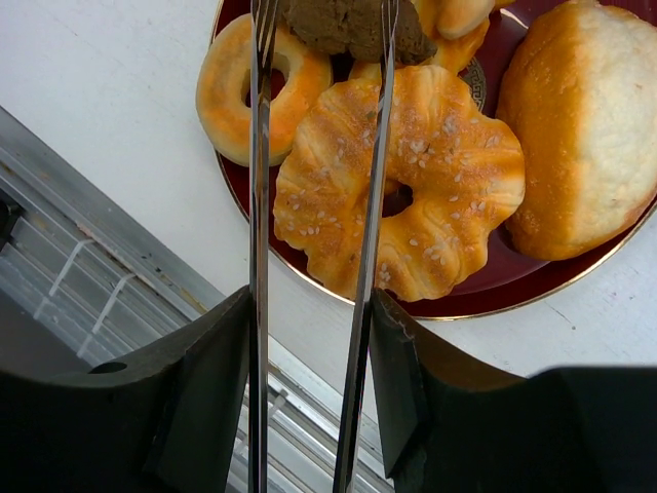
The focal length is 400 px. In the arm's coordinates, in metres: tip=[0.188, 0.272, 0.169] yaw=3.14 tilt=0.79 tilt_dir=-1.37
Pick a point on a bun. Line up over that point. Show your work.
Bun: pixel (591, 134)
Going straight down, the gripper lands at: (348, 263)
Offset right in the image ≈ 0.124 m
Offset up in the image ≈ 0.071 m
Image right, in the arm's axes = (cos(yaw), sin(yaw)) = (cos(3.14), sin(3.14)) = (-1.000, 0.002)
Image up, in the arm's axes = (-sin(yaw), cos(yaw)) = (-0.002, -1.000)
Move = offset right · image right + offset up · image up = 0.124 · (-1.000, 0.002) + 0.071 · (-0.002, -1.000) = (-0.124, -0.071) m
New position = tip + move = (0.188, 0.272) + (-0.124, -0.071) = (0.064, 0.201) m
Length of the move = √((-0.124)² + (-0.071)²) = 0.143 m
Already lined up (within 0.02 m)? 0.143 ≥ 0.02, so no
